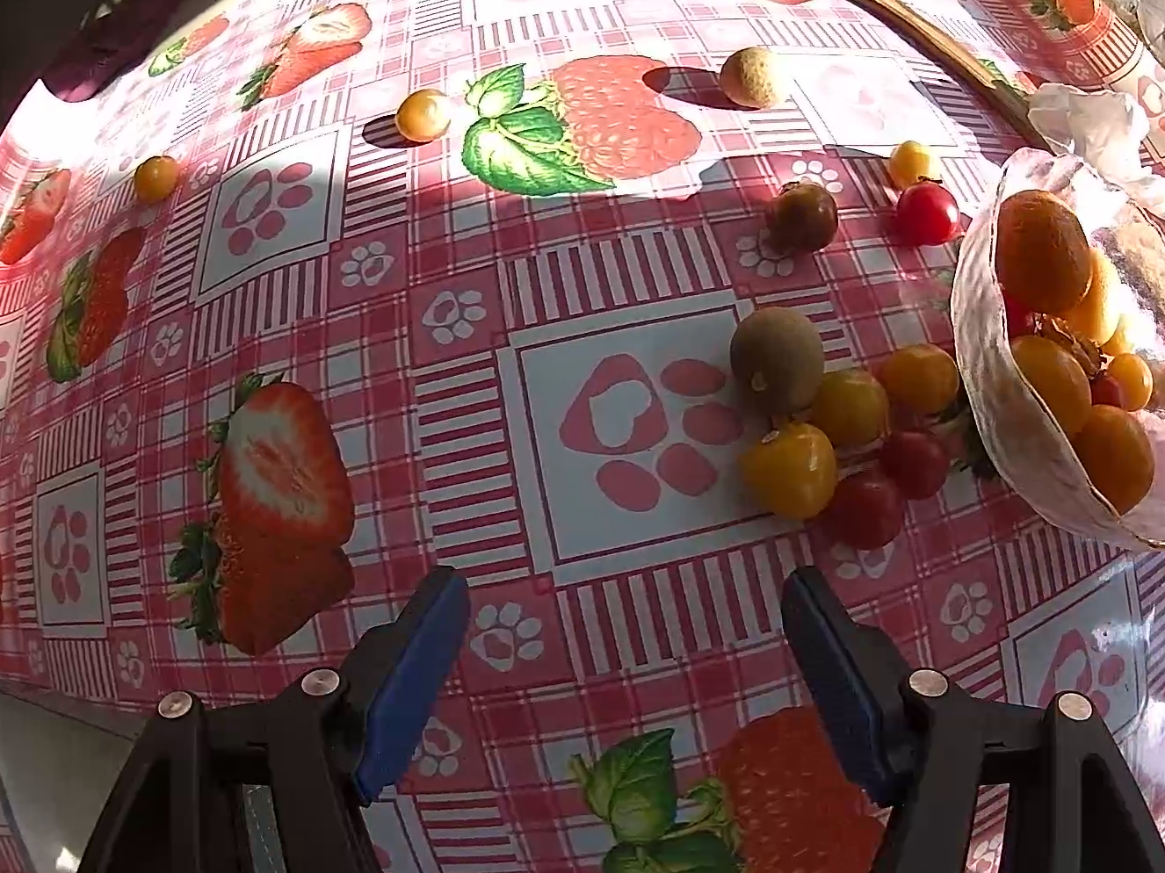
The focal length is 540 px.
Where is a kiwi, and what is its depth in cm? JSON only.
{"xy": [777, 352], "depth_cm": 13.0}
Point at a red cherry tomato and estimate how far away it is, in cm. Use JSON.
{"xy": [929, 218], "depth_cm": 15.3}
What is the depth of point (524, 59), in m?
0.191
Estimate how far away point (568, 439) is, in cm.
14.8
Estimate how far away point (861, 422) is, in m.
0.132
